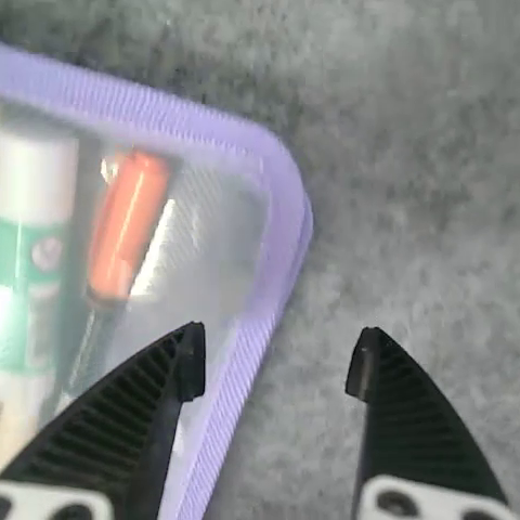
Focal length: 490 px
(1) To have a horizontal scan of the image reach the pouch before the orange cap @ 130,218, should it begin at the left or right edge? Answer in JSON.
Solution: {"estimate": "right"}
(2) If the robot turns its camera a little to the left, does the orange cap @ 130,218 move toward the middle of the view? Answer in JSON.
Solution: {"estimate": "yes"}
